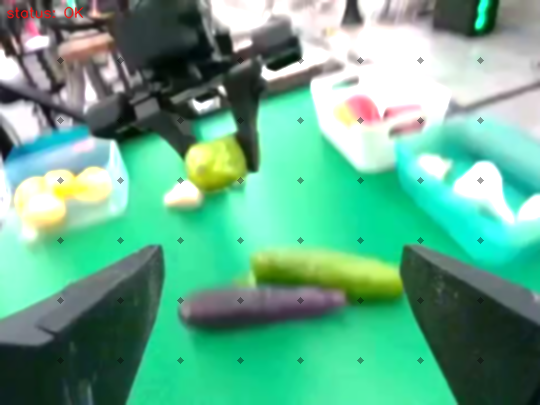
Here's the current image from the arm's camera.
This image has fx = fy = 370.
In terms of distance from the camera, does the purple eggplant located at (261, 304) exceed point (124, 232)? no
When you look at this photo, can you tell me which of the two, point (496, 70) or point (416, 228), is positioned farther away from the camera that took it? point (496, 70)
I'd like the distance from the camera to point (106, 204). approx. 59.1 cm
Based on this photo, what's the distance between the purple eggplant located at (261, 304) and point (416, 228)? approx. 21.3 cm
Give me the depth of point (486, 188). approx. 41.5 cm
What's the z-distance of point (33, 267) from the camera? approx. 52.8 cm
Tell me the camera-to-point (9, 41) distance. approx. 226.5 cm
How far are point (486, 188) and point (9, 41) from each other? approx. 285.7 cm
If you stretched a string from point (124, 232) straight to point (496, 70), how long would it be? approx. 334.1 cm
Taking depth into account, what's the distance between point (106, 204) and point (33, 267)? approx. 14.1 cm
